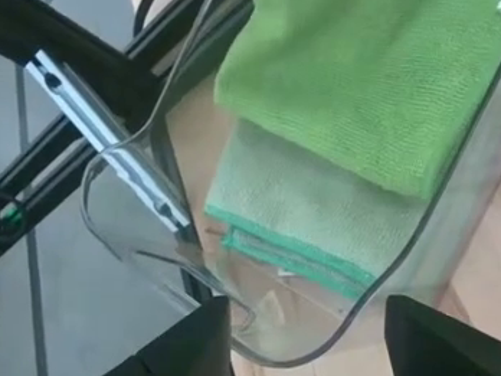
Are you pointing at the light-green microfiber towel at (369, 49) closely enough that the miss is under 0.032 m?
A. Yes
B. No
B
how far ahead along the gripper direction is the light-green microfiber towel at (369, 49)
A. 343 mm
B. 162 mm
B
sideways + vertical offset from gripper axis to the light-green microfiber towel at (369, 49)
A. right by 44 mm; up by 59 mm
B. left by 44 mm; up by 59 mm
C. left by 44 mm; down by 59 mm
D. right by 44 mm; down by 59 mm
A
